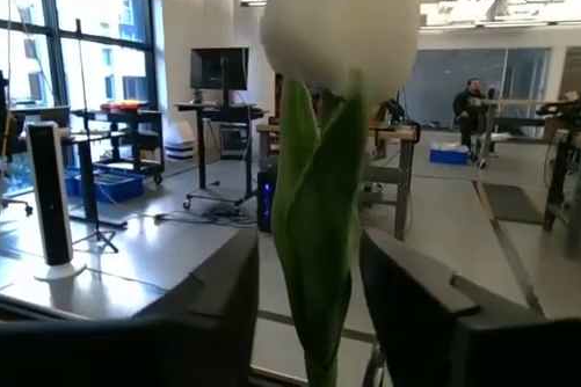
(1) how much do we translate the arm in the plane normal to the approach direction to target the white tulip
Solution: You'd go 0.4 cm right and 6.1 cm up.
